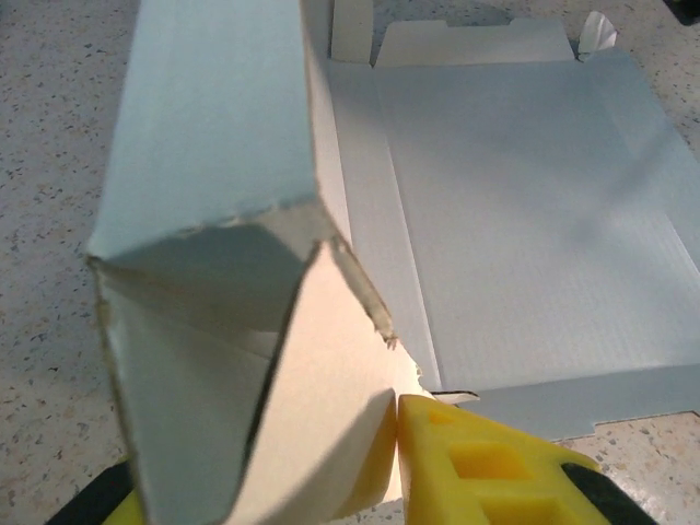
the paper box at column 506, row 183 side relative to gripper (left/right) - right
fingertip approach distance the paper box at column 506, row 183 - 14cm
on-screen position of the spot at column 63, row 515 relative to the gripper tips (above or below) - below
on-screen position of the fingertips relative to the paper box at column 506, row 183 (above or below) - below
